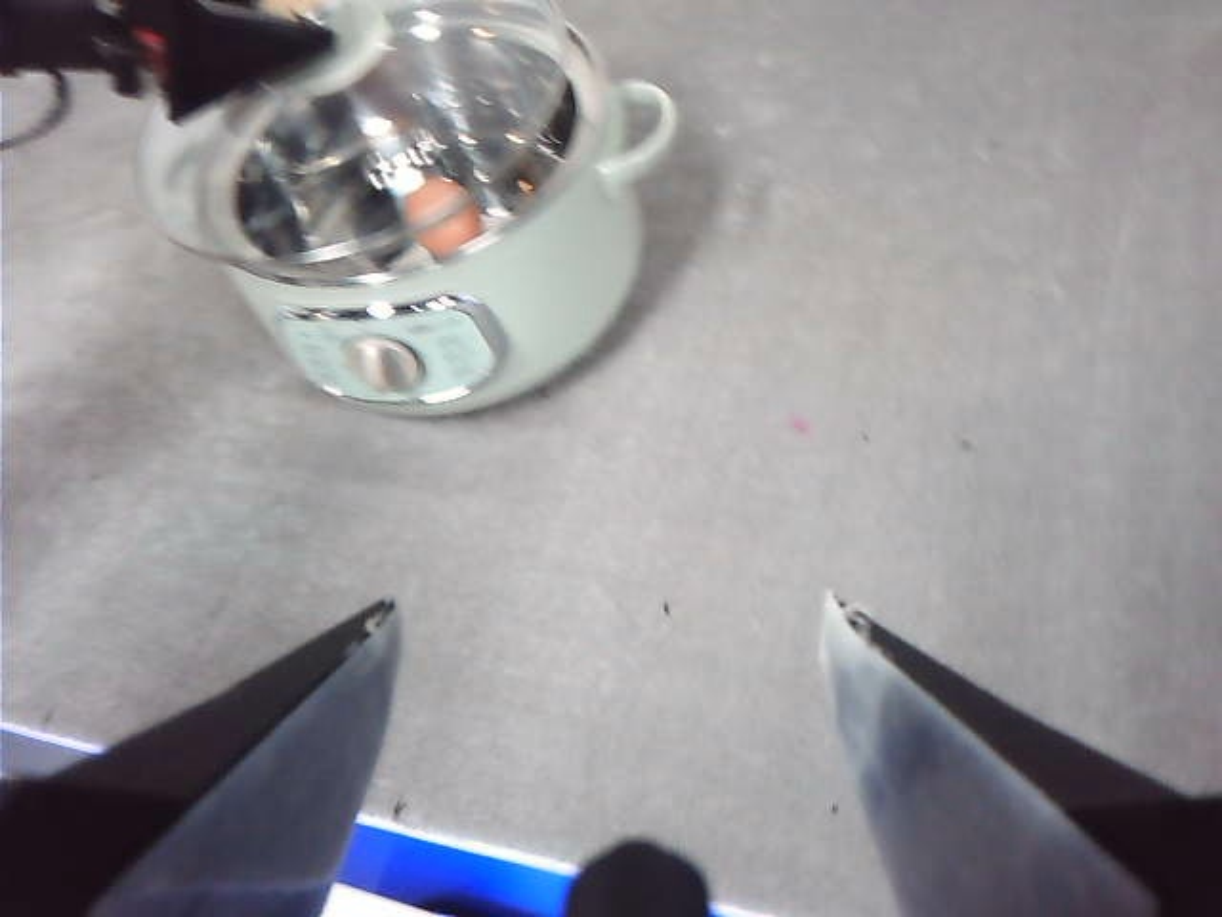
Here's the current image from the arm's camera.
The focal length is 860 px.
- Is the knob narrow enough for the jaws at an opening of 17mm?
A: Yes
B: No
- B: No
- What camera-frame translation would place the knob near (384, 363) exactly where the egg near (443, 201) is (left/right, up/down, forward/back)?
A: right: 10mm / up: 113mm / forward: 98mm
B: right: 10mm / down: 113mm / forward: 98mm
- A: right: 10mm / up: 113mm / forward: 98mm
- To land on the lid, should the knob move up or down on screen?
A: up
B: down
- A: up
